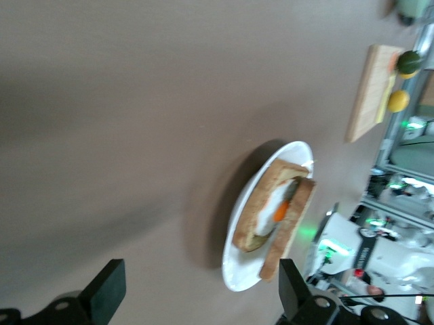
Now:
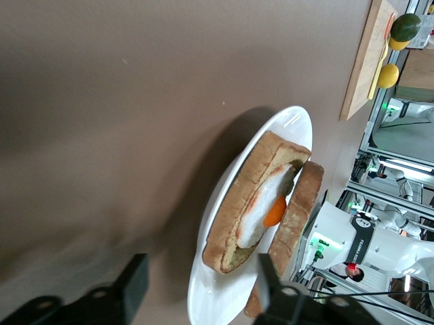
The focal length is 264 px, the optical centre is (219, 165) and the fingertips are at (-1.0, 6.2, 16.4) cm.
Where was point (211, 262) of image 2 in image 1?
[237, 242]
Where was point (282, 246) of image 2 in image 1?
[285, 232]
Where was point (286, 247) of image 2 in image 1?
[287, 233]
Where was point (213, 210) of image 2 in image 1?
[240, 207]
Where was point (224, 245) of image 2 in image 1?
[245, 231]
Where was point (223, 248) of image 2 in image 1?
[245, 233]
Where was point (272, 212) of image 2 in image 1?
[279, 211]
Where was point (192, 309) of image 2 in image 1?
[225, 272]
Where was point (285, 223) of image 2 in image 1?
[286, 217]
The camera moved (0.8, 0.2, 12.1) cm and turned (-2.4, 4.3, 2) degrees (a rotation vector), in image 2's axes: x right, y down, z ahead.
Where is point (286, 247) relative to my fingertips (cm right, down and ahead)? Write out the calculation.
In image 1: (287, 233)
Lens distortion: small
Corrected for the turn = (287, 233) rotated by (2.4, -4.3, -2) degrees = (268, 218)
Parallax in y = 218 - 247 = -29 px
Pixels from centre = 218 - 165 = 53 px
Depth = (focal length · move down - pixels from centre · move ahead) / parallax = (264 · 0.2 - 53 · 12.1) / (-29) = (52.8 - 641.3) / (-29) = -588.5 / (-29) = 20.3 cm
Right of the camera = (x - centre x) · depth / focal length = (286 - 219) · 20.3 / 264 = 5.2 cm
Down from the camera = (y - centre y) · depth / focal length = (247 - 165) · 20.3 / 264 = 6.3 cm
Offset = (right, down, depth) - fingertips = (5.2, 6.3, 20.3) - (-1.0, 6.2, 16.4) = (6.2, 0.1, 3.9) cm
Would closing now pinch that exact spot? no
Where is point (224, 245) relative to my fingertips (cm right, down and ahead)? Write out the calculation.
In image 1: (245, 231)
Lens distortion: small
Corrected for the turn = (245, 231) rotated by (2.4, -4.3, -2) degrees = (227, 218)
Parallax in y = 218 - 245 = -27 px
Pixels from centre = 218 - 165 = 53 px
Depth = (focal length · move down - pixels from centre · move ahead) / parallax = (264 · 0.2 - 53 · 12.1) / (-27) = (52.8 - 641.3) / (-27) = -588.5 / (-27) = 21.8 cm
Right of the camera = (x - centre x) · depth / focal length = (224 - 219) · 21.8 / 264 = 0.4 cm
Down from the camera = (y - centre y) · depth / focal length = (245 - 165) · 21.8 / 264 = 6.6 cm
Offset = (right, down, depth) - fingertips = (0.4, 6.6, 21.8) - (-1.0, 6.2, 16.4) = (1.4, 0.4, 5.4) cm
Would closing now pinch that exact spot? no
